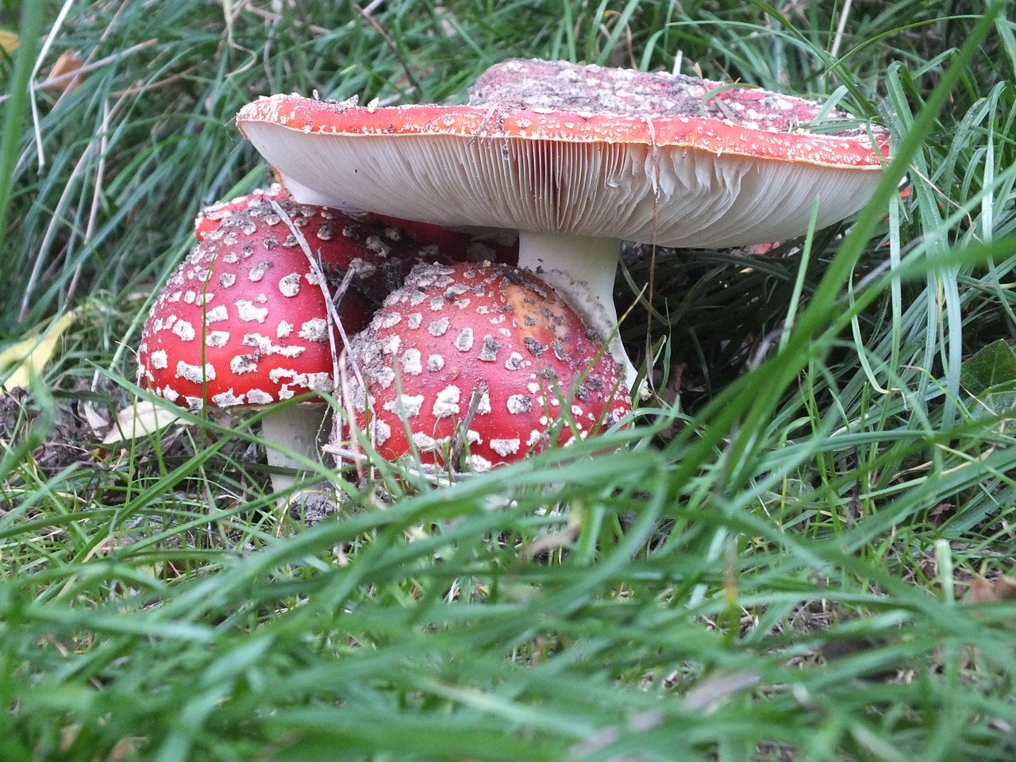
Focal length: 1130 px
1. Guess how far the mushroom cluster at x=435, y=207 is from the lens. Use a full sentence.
The estimated depth of the mushroom cluster at x=435, y=207 from the camera is 10.3 inches.
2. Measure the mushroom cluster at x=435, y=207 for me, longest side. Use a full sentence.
The overall length of the mushroom cluster at x=435, y=207 works out to 6.8 inches.
